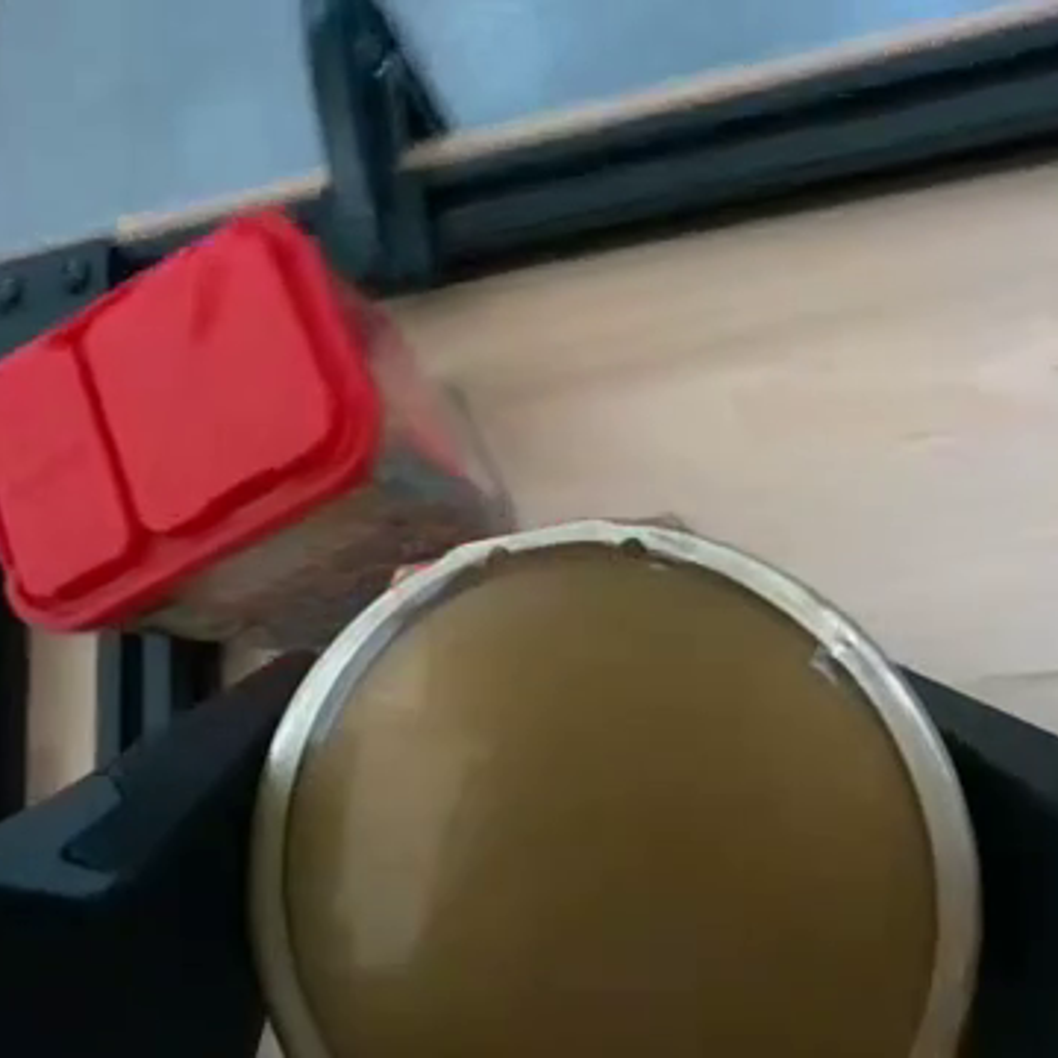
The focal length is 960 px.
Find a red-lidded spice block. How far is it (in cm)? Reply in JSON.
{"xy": [192, 412], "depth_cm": 13.9}
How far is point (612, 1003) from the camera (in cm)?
7.2
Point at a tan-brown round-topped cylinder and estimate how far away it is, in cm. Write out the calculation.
Position in the image: (609, 800)
Endpoints: (260, 789), (959, 789)
Apparent size = 959 - 260 = 699 px
Physical size ≈ 5.7 cm
Depth = focal length × physical size / apparent size = 960 × 5.7 / 699 = 7.8 cm
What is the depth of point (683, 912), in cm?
7.3
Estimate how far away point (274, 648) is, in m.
0.21
